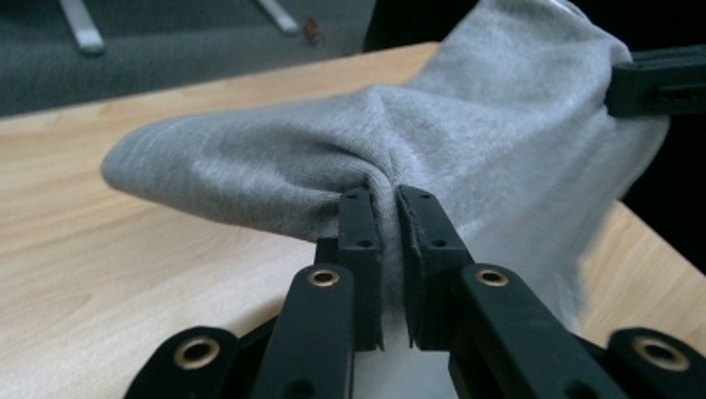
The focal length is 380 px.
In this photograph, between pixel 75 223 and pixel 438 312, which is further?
pixel 75 223

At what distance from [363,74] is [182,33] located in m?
1.24

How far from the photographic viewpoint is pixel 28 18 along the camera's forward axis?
1.24 metres

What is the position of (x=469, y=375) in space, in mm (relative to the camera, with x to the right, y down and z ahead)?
(21, 32, 69)

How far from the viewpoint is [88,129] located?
314 millimetres

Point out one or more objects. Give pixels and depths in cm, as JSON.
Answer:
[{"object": "grey trousers", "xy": [466, 135], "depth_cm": 12.8}]

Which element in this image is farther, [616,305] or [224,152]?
[616,305]

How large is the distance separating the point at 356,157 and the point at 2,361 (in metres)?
0.25

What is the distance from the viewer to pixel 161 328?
0.794 ft

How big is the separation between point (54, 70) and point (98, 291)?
1258 millimetres

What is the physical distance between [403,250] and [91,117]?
34.1 centimetres

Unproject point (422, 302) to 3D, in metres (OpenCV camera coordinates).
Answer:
(0.014, 0.021, 0.079)

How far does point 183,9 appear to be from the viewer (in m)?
1.51

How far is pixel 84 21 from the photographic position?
1.25 meters

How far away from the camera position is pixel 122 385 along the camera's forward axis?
219 mm

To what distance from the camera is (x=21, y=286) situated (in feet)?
0.77

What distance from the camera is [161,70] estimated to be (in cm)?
126.9

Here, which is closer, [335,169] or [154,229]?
[335,169]
